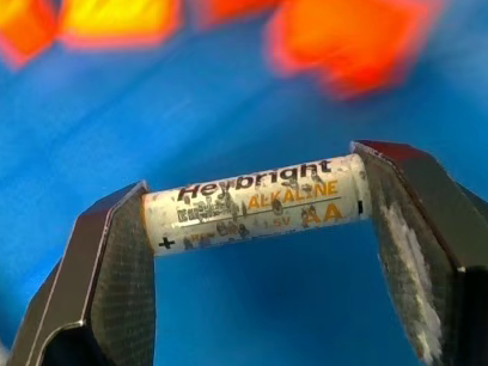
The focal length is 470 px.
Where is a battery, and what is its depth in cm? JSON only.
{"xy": [256, 205], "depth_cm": 9.6}
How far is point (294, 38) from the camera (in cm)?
12.0
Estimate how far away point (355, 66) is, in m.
0.115
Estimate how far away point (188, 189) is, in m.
0.099
